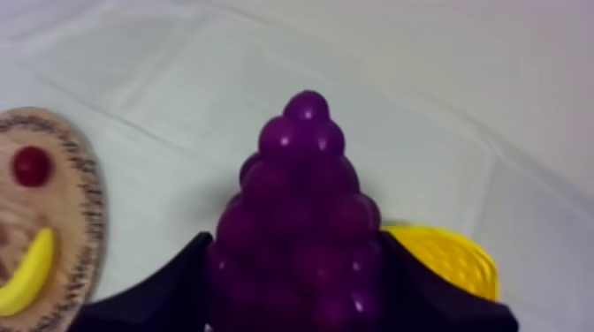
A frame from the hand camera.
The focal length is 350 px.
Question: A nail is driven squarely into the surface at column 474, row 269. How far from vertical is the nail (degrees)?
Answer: 77

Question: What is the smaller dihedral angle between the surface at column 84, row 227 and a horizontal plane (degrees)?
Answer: 5

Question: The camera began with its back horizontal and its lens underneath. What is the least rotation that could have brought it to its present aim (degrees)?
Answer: 18

